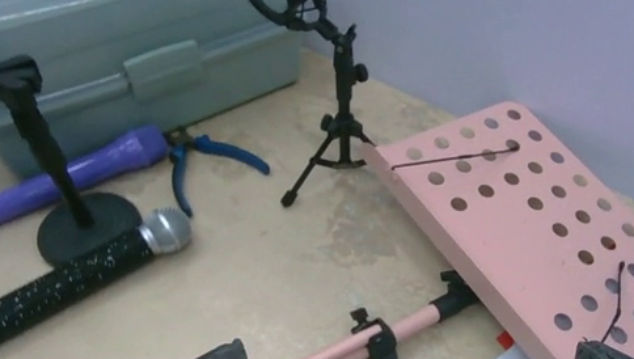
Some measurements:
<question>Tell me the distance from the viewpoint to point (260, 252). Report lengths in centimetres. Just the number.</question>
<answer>68.2</answer>
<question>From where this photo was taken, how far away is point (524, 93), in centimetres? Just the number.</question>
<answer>74.0</answer>
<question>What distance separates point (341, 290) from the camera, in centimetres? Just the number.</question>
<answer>63.7</answer>
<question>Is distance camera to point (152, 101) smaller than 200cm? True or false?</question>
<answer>True.</answer>
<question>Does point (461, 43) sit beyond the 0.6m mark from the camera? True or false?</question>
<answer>True.</answer>
